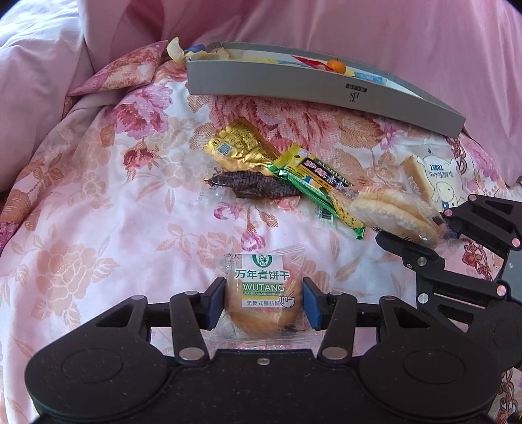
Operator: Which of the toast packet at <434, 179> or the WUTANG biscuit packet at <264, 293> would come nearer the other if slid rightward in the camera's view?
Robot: the WUTANG biscuit packet
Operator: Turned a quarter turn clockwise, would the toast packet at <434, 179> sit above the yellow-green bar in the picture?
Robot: no
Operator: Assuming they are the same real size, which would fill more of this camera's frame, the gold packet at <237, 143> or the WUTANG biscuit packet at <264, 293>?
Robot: the WUTANG biscuit packet
